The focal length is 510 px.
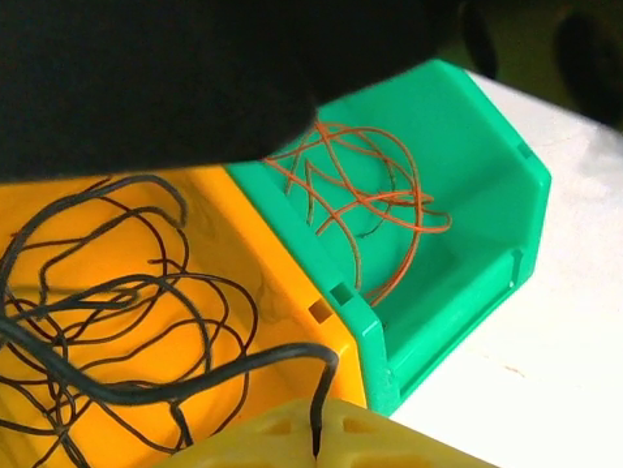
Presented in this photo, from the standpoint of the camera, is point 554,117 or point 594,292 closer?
point 594,292

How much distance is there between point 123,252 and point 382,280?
0.425 feet

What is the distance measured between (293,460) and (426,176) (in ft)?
0.727

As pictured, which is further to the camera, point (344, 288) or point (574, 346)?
point (574, 346)

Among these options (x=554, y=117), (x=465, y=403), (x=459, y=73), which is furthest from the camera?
(x=554, y=117)

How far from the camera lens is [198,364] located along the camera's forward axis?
22.8cm

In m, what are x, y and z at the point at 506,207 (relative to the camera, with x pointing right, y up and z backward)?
(0.093, 0.012, -0.244)

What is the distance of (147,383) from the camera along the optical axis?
218 millimetres

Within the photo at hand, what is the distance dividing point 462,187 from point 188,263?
0.140 metres

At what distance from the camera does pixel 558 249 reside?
316 millimetres

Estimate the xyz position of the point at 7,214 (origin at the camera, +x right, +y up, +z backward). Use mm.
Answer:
(-131, 8, -218)

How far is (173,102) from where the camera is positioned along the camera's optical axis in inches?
1.36

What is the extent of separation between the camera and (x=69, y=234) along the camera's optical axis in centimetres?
23.0

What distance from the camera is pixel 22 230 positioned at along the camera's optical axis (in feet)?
0.732

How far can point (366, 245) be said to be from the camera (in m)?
0.272

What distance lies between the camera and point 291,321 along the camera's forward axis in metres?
0.185

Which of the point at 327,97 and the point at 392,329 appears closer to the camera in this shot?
the point at 327,97

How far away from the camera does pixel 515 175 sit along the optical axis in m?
0.229

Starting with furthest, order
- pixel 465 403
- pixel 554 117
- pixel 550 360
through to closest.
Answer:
1. pixel 554 117
2. pixel 550 360
3. pixel 465 403

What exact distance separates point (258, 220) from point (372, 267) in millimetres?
106

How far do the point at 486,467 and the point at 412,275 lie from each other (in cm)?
21.1

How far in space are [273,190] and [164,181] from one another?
0.060 meters

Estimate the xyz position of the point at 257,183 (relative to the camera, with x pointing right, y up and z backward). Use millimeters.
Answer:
(-19, 18, -182)
